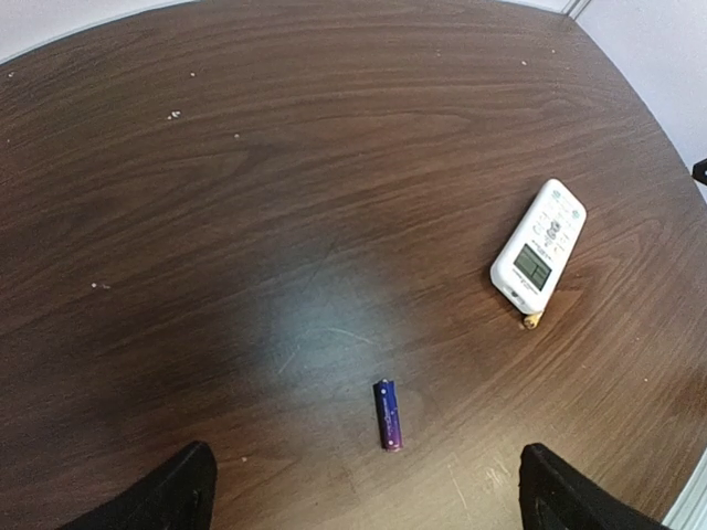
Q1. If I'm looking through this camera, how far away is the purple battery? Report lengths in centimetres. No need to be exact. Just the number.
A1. 21

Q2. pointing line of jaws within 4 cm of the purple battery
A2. No

